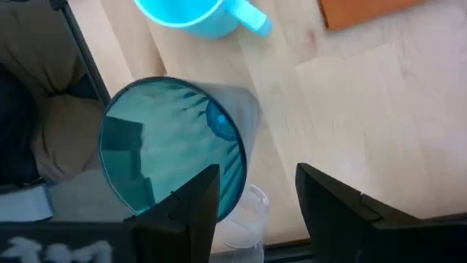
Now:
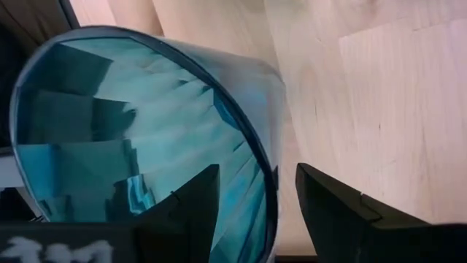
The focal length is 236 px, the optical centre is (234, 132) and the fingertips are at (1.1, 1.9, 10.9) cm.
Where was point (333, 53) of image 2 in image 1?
[292, 78]
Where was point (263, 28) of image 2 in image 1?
[241, 63]
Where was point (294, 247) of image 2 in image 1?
[278, 235]
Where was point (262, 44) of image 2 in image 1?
[241, 74]
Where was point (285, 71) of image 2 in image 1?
[260, 93]
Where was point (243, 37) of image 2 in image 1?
[227, 70]
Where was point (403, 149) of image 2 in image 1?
[352, 143]
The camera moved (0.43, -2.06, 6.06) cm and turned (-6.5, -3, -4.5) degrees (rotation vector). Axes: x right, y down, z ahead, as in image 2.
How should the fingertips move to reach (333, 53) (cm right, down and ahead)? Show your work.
In image 1: (292, 78)
Lens distortion: small
Corrected for the turn = (292, 78) rotated by (6.5, 3, 4.5) degrees = (313, 53)
Disparity in x = 313 - 333 = -20 px
Pixels from centre = 313 - 234 = 79 px
Depth = (focal length · move right - pixels from centre · move ahead) / disparity = (236 · 0.43 - 79 · 6.06) / (-20) = (101.48 - 478.74) / (-20) = -377.26 / (-20) = 18.9 cm
Right of the camera = (x - centre x) · depth / focal length = (333 - 234) · 18.9 / 236 = 7.9 cm
Down from the camera = (y - centre y) · depth / focal length = (53 - 132) · 18.9 / 236 = -6.3 cm
Offset = (right, down, depth) - fingertips = (7.9, -6.3, 18.9) - (1.1, 1.9, 10.9) = (6.8, -8.2, 8.0) cm
Would the fingertips close on that exact spot? no
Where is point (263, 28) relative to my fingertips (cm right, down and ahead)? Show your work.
In image 1: (241, 63)
Lens distortion: small
Corrected for the turn = (241, 63) rotated by (6.5, 3, 4.5) degrees = (261, 34)
Disparity in y = 34 - 28 = 6 px, too small to triangulate
Depth by eye ≈ 19.3 cm
Right of the camera = (x - centre x) · depth / focal length = (263 - 234) · 19.3 / 236 = 2.4 cm
Down from the camera = (y - centre y) · depth / focal length = (28 - 132) · 19.3 / 236 = -8.5 cm
Offset = (right, down, depth) - fingertips = (2.4, -8.5, 19.3) - (1.1, 1.9, 10.9) = (1.3, -10.4, 8.4) cm
Would the fingertips close on that exact spot? no
